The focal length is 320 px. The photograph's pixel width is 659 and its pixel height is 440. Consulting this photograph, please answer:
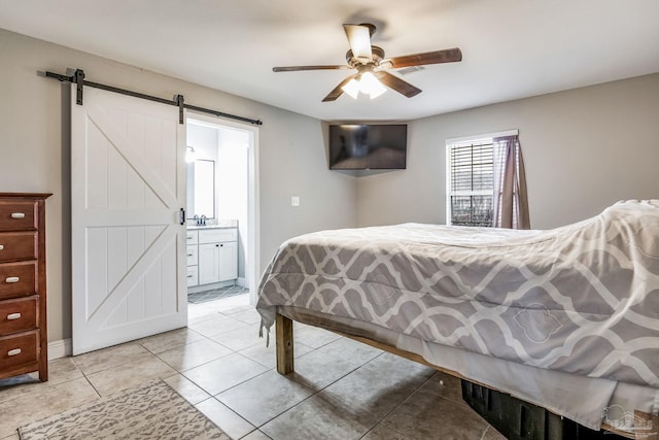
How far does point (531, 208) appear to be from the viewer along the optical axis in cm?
369

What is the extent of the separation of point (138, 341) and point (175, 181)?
1.48 metres

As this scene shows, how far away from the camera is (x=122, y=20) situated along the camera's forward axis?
86.0 inches

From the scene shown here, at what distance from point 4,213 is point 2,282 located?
0.43 metres

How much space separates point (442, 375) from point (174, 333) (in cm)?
237

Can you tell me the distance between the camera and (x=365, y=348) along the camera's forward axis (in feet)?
8.50

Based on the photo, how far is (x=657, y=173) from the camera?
301 centimetres

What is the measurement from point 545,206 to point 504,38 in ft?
6.63

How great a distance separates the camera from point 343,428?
5.44 ft

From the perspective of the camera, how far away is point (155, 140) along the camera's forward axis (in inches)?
118

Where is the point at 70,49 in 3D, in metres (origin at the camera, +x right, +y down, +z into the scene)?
(-2.06, -1.35, 2.57)

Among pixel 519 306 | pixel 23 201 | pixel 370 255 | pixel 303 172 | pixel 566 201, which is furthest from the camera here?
pixel 303 172

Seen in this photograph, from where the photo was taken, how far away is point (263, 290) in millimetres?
2180

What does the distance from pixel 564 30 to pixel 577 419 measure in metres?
2.50

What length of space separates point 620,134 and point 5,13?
5101mm

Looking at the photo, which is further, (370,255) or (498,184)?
(498,184)

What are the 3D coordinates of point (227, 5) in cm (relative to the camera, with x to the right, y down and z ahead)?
(-64, -134, 202)

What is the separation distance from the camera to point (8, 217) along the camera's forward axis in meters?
2.02

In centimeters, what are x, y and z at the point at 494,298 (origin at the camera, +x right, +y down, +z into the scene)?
(64, 30, 125)

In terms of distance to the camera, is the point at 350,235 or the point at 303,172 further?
the point at 303,172

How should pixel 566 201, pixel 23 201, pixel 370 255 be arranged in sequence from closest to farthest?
pixel 370 255, pixel 23 201, pixel 566 201

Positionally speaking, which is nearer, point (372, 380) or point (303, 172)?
point (372, 380)

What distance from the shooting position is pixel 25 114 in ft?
7.81
